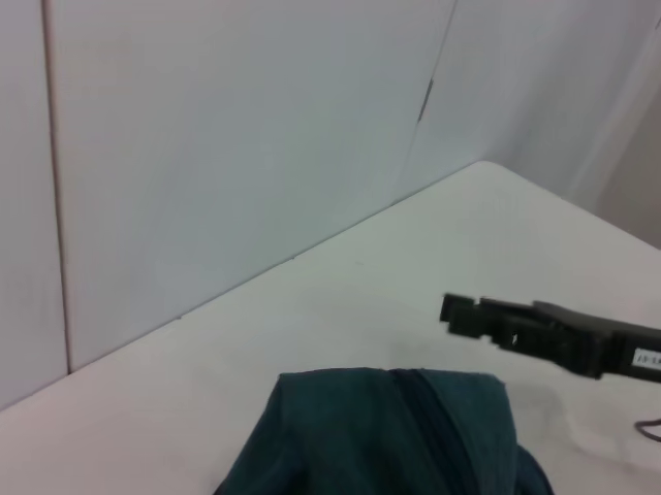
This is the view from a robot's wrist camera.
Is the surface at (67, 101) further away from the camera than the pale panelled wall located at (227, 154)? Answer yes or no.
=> no
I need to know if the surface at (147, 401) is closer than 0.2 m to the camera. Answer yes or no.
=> no
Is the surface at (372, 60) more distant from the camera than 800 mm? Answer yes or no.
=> no
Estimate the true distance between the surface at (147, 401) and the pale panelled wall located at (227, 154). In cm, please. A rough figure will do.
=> The Euclidean distance from the surface at (147, 401) to the pale panelled wall located at (227, 154) measures 18 cm.
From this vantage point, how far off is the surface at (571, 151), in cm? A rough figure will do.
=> Along the camera's viewing axis, the surface at (571, 151) is 109 cm out.
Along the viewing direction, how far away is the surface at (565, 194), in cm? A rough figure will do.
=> From where the picture was taken, the surface at (565, 194) is about 124 cm away.
